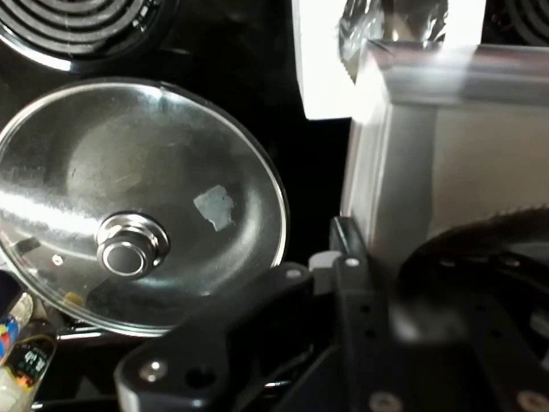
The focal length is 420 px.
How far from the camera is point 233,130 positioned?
0.344 meters

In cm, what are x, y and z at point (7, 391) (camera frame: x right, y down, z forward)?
(-33.6, 23.4, 53.8)

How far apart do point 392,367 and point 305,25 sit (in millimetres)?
341

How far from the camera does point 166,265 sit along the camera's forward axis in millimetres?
463

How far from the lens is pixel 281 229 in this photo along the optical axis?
397mm

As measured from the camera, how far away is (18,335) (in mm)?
569

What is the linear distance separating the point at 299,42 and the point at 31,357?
0.525 meters

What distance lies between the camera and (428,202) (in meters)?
0.120

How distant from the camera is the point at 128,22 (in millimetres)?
372

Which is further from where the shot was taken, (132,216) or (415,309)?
(132,216)

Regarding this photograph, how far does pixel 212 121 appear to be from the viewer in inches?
13.88

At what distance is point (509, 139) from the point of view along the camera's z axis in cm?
11.0

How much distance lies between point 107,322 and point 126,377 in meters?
0.407

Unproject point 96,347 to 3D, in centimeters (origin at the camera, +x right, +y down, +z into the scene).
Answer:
(-22.9, 18.3, 54.8)

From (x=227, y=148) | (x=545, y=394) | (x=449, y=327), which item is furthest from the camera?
(x=227, y=148)

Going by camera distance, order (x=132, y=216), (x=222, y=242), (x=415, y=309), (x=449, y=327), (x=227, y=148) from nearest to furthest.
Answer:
(x=449, y=327) < (x=415, y=309) < (x=132, y=216) < (x=227, y=148) < (x=222, y=242)

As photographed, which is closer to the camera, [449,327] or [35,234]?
[449,327]

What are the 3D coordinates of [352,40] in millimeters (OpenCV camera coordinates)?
(69, -147, 371)

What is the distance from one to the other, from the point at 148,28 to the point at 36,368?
0.461 meters

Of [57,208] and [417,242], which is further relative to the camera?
[57,208]

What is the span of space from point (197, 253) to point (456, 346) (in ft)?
1.271

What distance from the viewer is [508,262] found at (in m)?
0.122

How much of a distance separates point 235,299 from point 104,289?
0.393 m
